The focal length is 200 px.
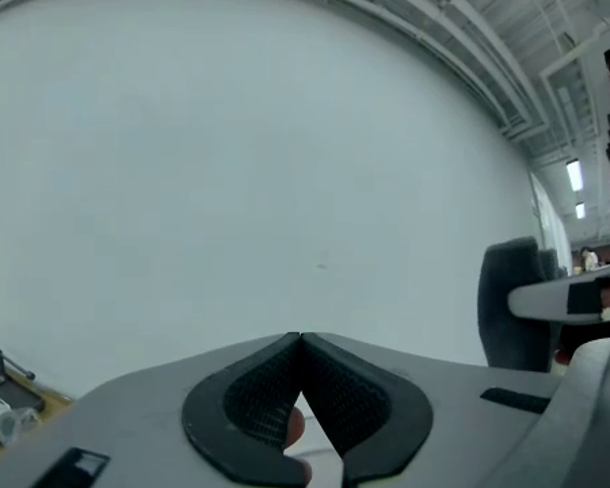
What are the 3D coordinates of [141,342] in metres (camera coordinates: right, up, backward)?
(-0.329, -0.206, -0.327)

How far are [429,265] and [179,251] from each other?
763mm

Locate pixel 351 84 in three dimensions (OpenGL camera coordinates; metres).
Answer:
(0.196, 0.642, -0.688)

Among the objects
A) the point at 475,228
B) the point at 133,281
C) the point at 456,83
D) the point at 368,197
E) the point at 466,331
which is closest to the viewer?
the point at 133,281

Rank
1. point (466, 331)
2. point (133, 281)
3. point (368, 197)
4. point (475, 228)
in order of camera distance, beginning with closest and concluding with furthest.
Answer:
1. point (133, 281)
2. point (368, 197)
3. point (466, 331)
4. point (475, 228)

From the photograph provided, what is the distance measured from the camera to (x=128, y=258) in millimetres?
339

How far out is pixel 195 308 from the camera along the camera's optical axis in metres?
0.38

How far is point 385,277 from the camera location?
23.03 inches

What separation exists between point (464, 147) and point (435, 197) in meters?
0.63

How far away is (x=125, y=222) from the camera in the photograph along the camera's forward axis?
344 mm

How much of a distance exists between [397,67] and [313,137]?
92.5cm

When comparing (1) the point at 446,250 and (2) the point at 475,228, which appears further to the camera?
(2) the point at 475,228

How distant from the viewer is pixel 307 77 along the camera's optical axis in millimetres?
604

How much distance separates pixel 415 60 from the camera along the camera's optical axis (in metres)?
1.03

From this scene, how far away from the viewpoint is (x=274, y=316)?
44.5cm

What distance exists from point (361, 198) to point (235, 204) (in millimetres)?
362

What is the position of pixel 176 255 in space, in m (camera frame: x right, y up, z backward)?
(-0.266, -0.026, -0.382)

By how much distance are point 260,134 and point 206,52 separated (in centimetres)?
39.5

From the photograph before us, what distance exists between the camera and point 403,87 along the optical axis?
0.85m

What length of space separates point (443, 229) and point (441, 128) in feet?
2.07

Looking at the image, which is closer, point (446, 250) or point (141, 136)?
point (141, 136)

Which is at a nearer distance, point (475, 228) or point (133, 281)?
point (133, 281)

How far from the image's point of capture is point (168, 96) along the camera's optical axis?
41.2 centimetres
